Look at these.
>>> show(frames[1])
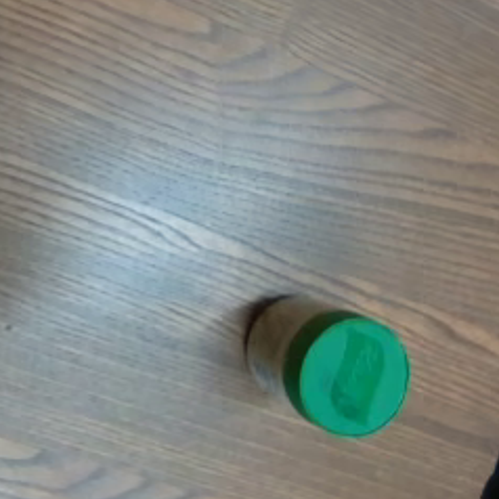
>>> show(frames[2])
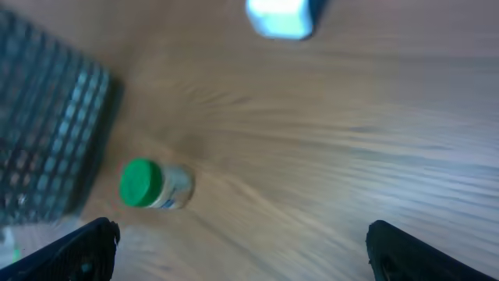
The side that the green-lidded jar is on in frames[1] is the right.
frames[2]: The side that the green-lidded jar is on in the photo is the left.
